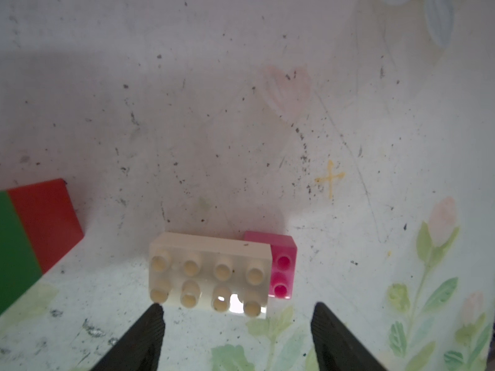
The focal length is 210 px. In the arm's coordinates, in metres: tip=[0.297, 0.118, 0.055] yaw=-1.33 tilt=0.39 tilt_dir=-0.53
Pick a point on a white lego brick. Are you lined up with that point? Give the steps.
White lego brick: at (209, 273)
Spot straight below the gripper: (232, 296)
Offset right in the image: about -0.011 m
Offset up in the image: about 0.011 m
Image right, in the arm's axes = (cos(yaw), sin(yaw)) = (cos(-1.33), sin(-1.33)) = (0.238, -0.971)
Image up, in the arm's axes = (-sin(yaw), cos(yaw)) = (0.971, 0.238)
Move = offset right * image right + offset up * image up = -0.011 * (0.238, -0.971) + 0.011 * (0.971, 0.238) = (0.008, 0.013) m
New position = tip + move = (0.297, 0.118) + (0.008, 0.013) = (0.305, 0.131) m
Length of the move = sqrt(0.008^2 + 0.013^2) = 0.015 m
Lined up (within 0.02 m)? 0.015 < 0.02, so yes
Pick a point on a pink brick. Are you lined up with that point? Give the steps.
Pink brick: at (283, 246)
Spot straight below the gripper: (232, 296)
Offset right in the image: about 0.033 m
Offset up in the image: about 0.018 m
Image right, in the arm's axes = (cos(yaw), sin(yaw)) = (cos(-1.33), sin(-1.33)) = (0.238, -0.971)
Image up, in the arm's axes = (-sin(yaw), cos(yaw)) = (0.971, 0.238)
Move = offset right * image right + offset up * image up = 0.033 * (0.238, -0.971) + 0.018 * (0.971, 0.238) = (0.025, -0.028) m
New position = tip + move = (0.297, 0.118) + (0.025, -0.028) = (0.322, 0.090) m
Length of the move = sqrt(0.025^2 + (-0.028)^2) = 0.038 m
Lined up (within 0.02 m)? 0.038 >= 0.02, so no
